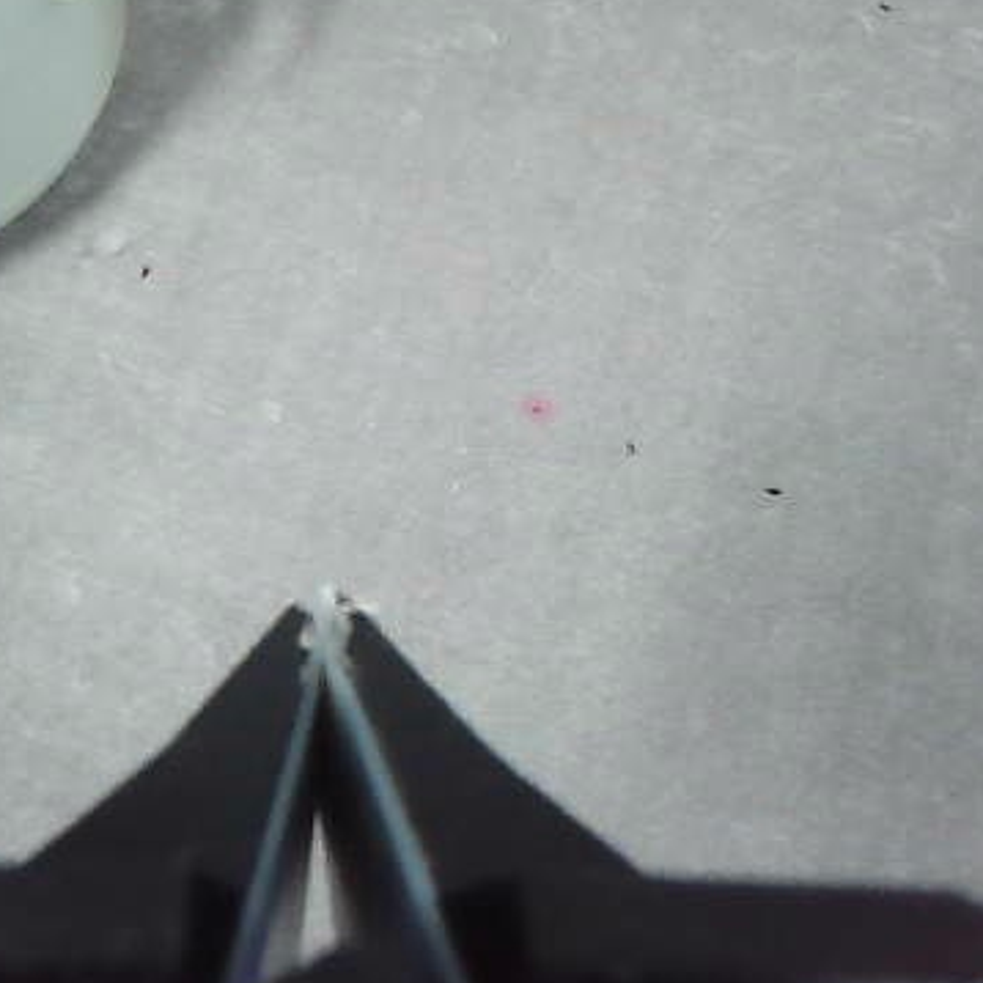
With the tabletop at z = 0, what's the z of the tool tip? 286 mm
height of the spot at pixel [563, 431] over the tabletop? 0 mm
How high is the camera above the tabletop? 418 mm
